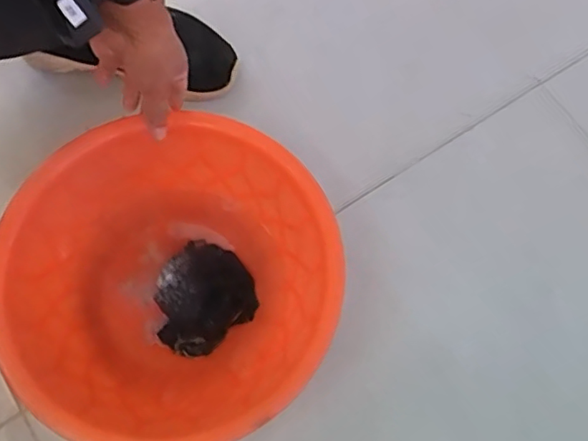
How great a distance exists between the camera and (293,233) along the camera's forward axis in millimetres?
678

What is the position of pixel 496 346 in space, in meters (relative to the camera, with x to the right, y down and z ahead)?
(0.269, 0.167, 0.746)

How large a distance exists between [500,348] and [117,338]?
49.0 centimetres

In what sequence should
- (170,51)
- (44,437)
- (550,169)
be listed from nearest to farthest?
(170,51), (44,437), (550,169)

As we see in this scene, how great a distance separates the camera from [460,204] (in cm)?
84.5

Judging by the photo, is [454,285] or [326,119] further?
[326,119]

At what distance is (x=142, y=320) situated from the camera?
0.67 meters

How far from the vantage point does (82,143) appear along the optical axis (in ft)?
2.06

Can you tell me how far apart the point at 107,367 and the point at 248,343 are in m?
0.16

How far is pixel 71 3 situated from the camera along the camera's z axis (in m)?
0.43

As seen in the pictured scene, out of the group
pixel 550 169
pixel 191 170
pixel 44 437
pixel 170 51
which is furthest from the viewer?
pixel 550 169

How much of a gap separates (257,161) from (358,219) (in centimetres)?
20.9

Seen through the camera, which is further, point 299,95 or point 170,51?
point 299,95

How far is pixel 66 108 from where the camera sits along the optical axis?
81.6 centimetres

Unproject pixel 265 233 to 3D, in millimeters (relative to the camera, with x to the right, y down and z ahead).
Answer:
(-37, 16, 718)

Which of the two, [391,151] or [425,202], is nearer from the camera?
[425,202]

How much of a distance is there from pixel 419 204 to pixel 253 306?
0.31 m

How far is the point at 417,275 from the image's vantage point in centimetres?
79.3

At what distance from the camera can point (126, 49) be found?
509mm

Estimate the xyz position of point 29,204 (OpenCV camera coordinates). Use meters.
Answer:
(-0.287, -0.018, 0.610)

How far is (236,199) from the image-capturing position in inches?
28.68

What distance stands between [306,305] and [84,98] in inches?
17.48

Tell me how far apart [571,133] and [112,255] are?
733mm
